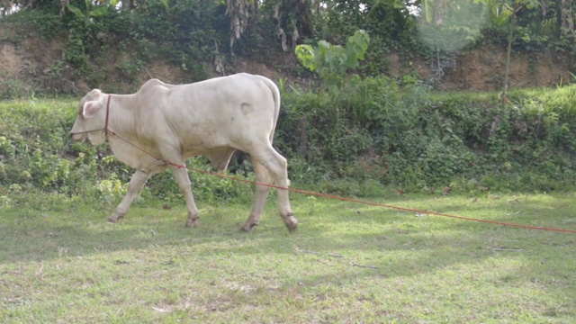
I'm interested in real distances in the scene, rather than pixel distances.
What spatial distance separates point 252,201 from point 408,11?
762 cm

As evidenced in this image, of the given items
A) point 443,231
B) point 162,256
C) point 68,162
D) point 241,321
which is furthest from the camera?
point 68,162

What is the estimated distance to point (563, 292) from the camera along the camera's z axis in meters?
5.30

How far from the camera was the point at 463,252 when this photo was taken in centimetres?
659

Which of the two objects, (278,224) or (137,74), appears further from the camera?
(137,74)

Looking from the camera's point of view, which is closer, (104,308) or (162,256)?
(104,308)

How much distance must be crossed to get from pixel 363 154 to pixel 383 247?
5.15 m

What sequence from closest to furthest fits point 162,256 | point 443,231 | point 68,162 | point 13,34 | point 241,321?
point 241,321
point 162,256
point 443,231
point 68,162
point 13,34

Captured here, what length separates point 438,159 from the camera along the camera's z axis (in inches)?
458

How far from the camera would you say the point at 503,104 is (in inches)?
503

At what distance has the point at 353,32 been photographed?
15625 millimetres

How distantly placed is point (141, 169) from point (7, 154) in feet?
8.50

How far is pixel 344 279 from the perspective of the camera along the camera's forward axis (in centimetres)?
555

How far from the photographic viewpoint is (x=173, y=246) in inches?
267

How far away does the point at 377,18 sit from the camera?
15938 mm

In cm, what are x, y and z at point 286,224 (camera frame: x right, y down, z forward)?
(-1, 64, 756)

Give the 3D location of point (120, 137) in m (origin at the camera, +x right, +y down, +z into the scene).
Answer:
(-1.85, -0.27, 8.18)

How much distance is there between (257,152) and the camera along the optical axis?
740cm

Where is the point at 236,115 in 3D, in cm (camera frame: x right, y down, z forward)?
(-52, -46, 740)

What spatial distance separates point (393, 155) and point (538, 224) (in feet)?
12.2

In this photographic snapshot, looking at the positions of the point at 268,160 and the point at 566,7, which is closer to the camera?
the point at 268,160

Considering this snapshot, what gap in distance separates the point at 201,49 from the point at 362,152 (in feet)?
14.1

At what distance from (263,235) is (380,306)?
104 inches
